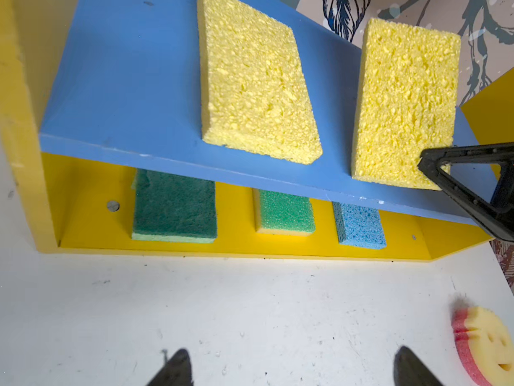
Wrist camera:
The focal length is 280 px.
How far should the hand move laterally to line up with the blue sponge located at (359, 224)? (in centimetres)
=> right 9.2 centimetres
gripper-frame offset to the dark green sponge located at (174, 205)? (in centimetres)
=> left 10.4 centimetres, then down 3.1 centimetres, then forward 16.1 centimetres
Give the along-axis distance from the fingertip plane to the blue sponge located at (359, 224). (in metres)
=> about 0.267 metres
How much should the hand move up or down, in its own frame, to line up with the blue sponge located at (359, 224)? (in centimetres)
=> down 11.5 centimetres
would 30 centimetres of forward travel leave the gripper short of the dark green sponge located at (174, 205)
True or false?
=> false
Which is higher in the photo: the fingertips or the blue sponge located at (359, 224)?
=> the blue sponge located at (359, 224)
